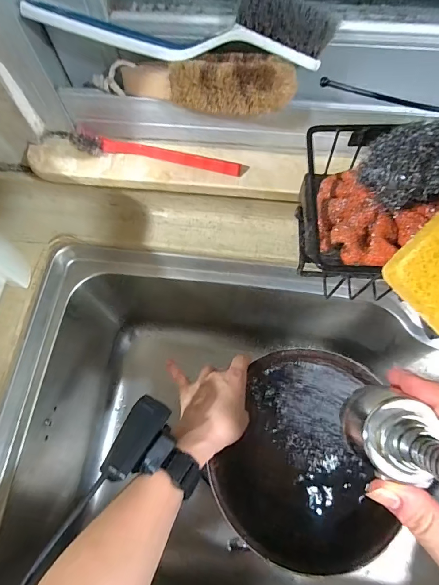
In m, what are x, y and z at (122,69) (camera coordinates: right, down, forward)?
(-0.088, -0.204, 0.323)

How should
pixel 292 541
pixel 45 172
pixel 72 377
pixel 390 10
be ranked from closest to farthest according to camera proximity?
1. pixel 390 10
2. pixel 45 172
3. pixel 292 541
4. pixel 72 377

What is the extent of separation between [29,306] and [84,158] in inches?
7.09

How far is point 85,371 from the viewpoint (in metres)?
0.493

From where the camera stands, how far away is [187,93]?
11.46 inches

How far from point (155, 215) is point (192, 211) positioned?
0.046 m

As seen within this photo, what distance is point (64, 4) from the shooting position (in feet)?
1.004

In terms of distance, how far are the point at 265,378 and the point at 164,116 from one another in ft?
1.098

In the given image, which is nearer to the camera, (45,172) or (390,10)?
(390,10)

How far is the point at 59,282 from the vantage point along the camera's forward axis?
0.438 meters

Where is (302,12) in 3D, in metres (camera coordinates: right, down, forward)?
(0.064, -0.218, 0.276)

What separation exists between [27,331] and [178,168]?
250mm

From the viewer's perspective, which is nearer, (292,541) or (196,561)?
(292,541)

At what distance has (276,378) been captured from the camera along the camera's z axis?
47.4cm

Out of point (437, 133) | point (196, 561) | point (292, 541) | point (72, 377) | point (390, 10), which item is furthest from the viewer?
point (196, 561)

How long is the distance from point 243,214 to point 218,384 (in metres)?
0.200

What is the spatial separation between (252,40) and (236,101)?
54mm

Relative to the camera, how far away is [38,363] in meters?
0.407

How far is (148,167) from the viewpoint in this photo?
358 millimetres

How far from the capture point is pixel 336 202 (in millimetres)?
210

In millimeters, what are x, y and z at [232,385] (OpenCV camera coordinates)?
(14, 103, 392)

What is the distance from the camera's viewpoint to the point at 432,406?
18.4cm
